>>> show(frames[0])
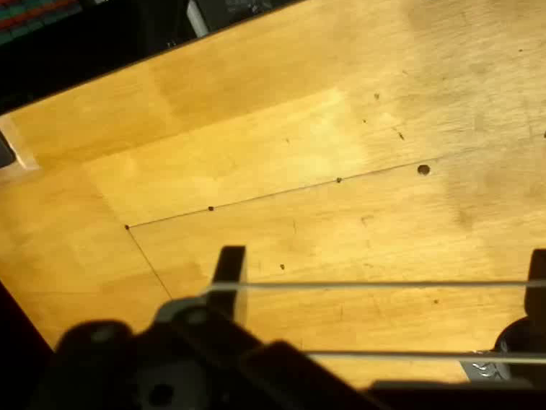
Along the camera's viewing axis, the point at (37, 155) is 527 mm out.
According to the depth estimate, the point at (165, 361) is 112 mm from the camera.
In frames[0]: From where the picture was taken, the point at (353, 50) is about 377 mm away.
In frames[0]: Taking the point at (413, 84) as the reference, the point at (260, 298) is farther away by 161 mm.
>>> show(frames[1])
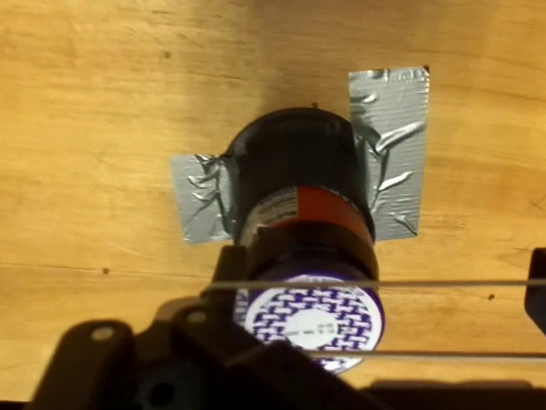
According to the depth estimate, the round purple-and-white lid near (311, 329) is 236 mm from the camera.
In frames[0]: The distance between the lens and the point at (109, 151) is 496 mm.
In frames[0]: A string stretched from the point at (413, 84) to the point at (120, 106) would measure 251 mm.
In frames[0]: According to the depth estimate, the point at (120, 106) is 465 mm from the camera.
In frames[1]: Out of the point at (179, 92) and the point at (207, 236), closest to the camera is the point at (179, 92).
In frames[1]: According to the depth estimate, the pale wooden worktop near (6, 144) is 339 mm from the camera.
